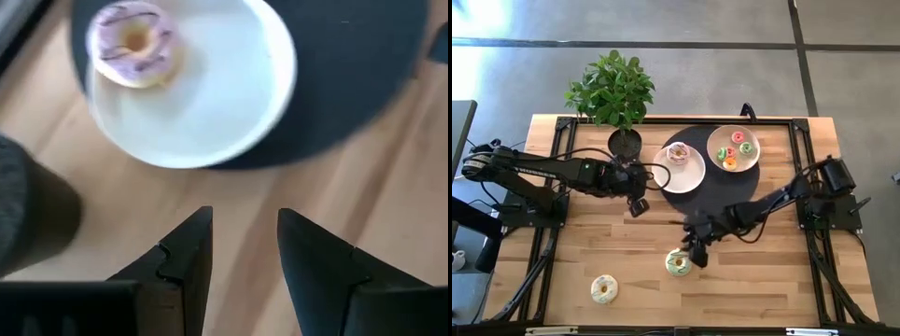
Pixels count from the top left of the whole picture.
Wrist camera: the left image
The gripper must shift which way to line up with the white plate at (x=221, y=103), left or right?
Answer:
left
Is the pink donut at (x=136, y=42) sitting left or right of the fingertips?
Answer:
left
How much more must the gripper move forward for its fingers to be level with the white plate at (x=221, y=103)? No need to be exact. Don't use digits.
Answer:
one hundred ninety-seven millimetres
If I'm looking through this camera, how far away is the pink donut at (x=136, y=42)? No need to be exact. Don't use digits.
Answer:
two hundred seventy-seven millimetres
